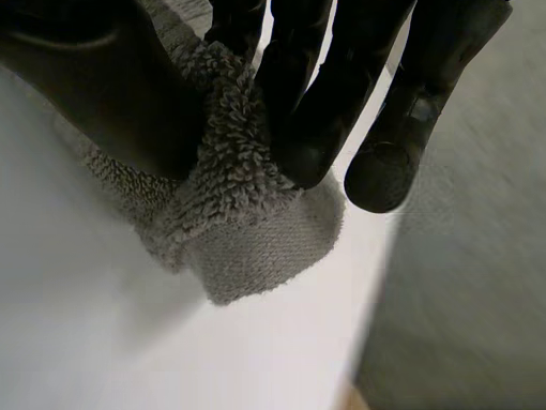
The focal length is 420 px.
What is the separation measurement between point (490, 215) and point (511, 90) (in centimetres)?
18.3

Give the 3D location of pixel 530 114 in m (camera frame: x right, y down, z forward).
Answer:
(0.331, -0.117, 0.565)

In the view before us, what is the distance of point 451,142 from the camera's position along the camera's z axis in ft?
2.024

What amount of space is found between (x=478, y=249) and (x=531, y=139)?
18.5 centimetres

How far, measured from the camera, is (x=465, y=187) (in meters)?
0.639

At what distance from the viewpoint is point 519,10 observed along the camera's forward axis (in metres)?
0.521

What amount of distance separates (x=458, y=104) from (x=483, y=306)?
1.123 feet

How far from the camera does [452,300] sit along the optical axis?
0.729 metres

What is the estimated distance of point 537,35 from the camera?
525mm

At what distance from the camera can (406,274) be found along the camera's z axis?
740 mm

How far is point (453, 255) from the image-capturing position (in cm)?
69.3

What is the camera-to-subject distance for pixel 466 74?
1.873ft

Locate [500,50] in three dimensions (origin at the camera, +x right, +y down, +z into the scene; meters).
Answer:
(0.283, -0.192, 0.545)

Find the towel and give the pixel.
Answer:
(239,190)

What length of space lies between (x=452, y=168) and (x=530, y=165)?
96 mm
